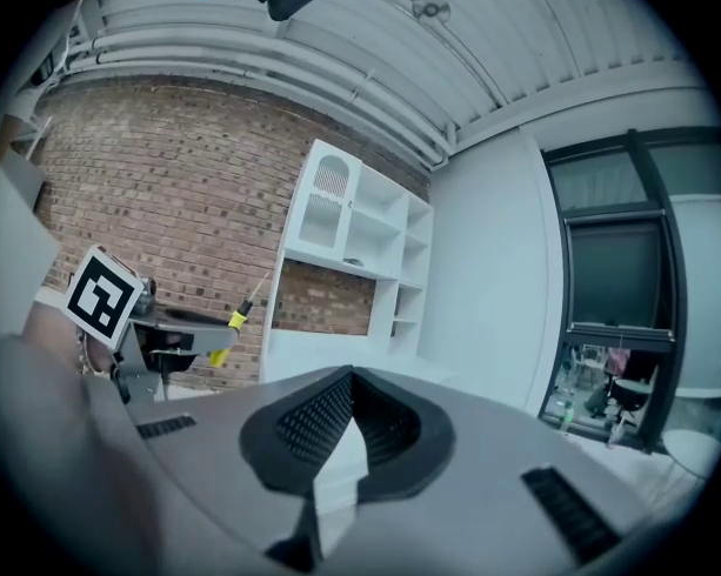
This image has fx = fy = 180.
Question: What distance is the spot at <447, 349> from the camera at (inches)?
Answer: 48 in

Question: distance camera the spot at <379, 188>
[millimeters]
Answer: 1086 mm

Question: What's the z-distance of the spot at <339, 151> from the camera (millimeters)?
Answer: 816 mm

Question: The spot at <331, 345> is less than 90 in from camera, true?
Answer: yep

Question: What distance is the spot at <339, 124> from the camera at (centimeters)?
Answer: 110 cm

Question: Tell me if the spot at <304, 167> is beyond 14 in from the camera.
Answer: yep

